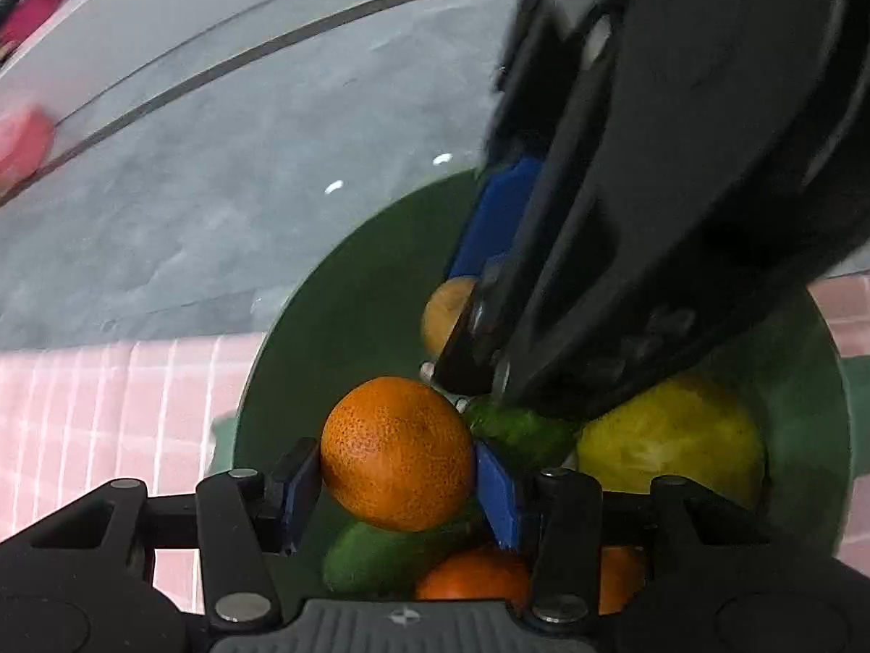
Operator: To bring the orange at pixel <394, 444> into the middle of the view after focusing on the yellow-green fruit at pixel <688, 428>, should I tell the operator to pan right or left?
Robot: left
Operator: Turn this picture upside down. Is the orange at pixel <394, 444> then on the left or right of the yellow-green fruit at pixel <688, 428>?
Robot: right
